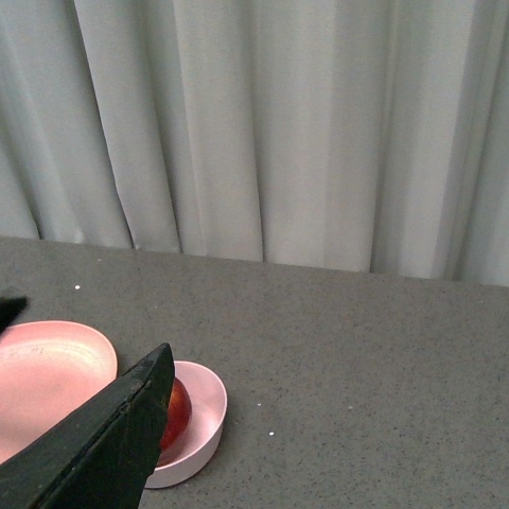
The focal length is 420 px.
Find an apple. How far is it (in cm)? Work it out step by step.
Location: (177, 411)
Edges: (172, 444), (184, 387)
Size in the image = sqrt((184 - 172)^2 + (444 - 387)^2) = 58 px
Actual size ≈ 5.2 cm
Depth = focal length * actual size / size in the image = 420 * 5.2 / 58 = 37.7 cm
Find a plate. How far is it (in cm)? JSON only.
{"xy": [28, 383], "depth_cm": 47.1}
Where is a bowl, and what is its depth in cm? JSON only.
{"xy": [206, 407], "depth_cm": 43.1}
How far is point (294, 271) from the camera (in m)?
0.68
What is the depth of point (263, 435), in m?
0.42
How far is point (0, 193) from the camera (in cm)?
71.1
